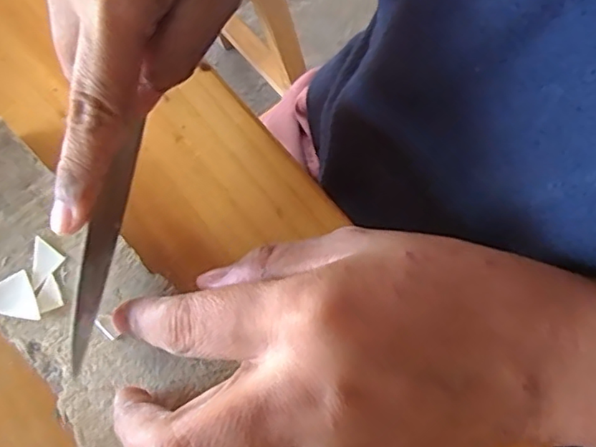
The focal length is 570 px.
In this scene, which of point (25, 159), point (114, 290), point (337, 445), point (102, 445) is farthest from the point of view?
point (25, 159)

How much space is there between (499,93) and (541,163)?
30 mm

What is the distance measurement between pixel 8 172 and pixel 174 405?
0.387ft

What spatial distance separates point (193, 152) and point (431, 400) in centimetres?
14.6

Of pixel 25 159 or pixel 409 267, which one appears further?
pixel 25 159

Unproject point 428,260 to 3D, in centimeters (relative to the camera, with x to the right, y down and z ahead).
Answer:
(3.9, 1.1, 17.0)

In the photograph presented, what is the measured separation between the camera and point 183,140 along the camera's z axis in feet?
0.823

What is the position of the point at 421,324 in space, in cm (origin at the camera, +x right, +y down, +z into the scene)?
(3.4, 2.8, 15.8)

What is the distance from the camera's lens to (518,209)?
211 mm

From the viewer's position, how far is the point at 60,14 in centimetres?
19.6

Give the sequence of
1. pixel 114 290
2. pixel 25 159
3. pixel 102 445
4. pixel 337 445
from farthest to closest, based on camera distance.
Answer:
pixel 25 159 > pixel 114 290 > pixel 102 445 > pixel 337 445

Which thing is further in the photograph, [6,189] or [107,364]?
[6,189]

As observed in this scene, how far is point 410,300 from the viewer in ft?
0.528

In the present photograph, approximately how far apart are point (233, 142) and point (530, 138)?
0.121 metres

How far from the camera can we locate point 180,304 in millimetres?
173

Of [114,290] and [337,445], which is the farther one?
[114,290]

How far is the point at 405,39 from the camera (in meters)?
0.227

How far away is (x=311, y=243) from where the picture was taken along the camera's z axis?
7.77 inches

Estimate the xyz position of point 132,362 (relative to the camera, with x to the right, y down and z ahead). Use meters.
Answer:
(-0.059, 0.050, 0.204)

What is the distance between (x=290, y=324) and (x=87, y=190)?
87 millimetres

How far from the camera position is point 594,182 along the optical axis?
0.173 m

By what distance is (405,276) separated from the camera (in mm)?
165

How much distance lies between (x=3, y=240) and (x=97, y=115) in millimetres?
74
